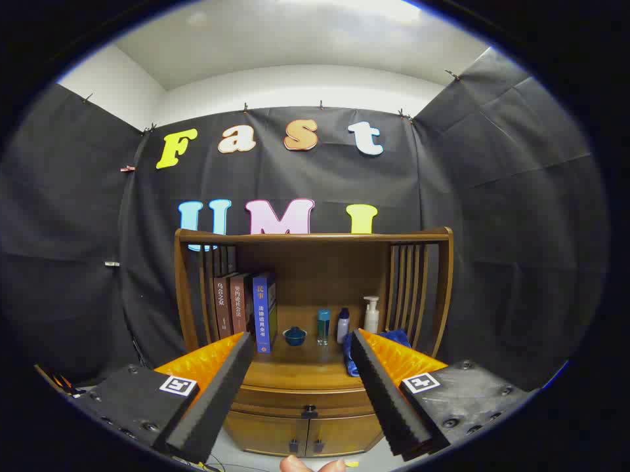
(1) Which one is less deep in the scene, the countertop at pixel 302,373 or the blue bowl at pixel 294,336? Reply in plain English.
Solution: Comparing how far the countertop at pixel 302,373 and the blue bowl at pixel 294,336 are from the camera, the nearer is the countertop.
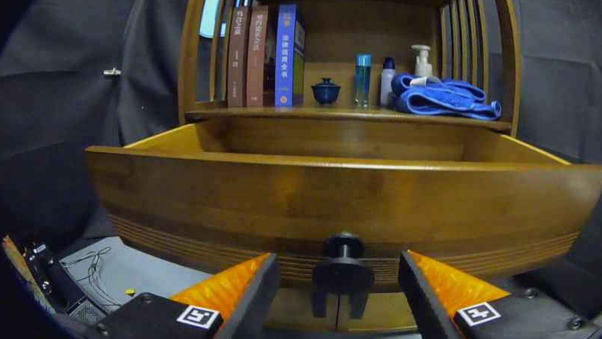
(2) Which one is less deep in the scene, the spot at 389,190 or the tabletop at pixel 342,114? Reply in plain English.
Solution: Comparing how far the spot at 389,190 and the tabletop at pixel 342,114 are from the camera, the nearer is the spot at 389,190.
